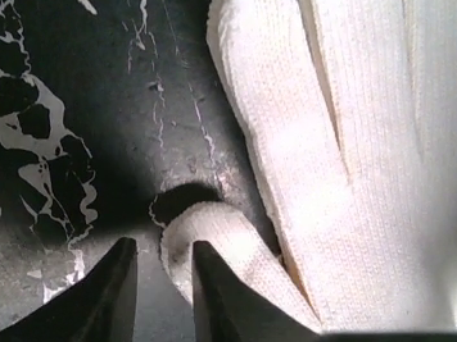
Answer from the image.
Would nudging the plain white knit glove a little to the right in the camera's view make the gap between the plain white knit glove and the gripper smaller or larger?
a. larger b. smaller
a
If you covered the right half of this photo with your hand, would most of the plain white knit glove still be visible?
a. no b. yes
a
